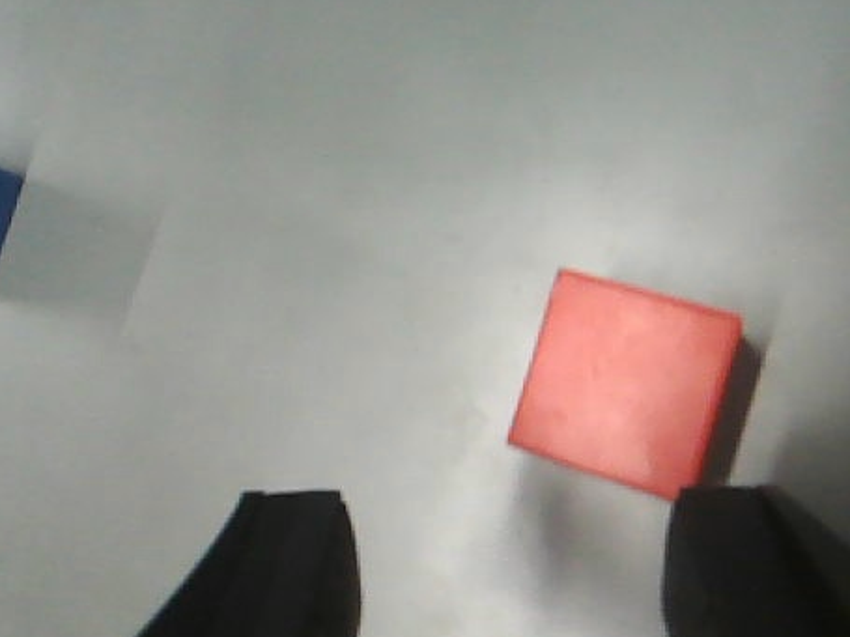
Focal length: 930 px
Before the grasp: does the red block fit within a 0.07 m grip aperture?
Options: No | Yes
Yes
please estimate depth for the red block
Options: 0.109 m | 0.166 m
0.166 m
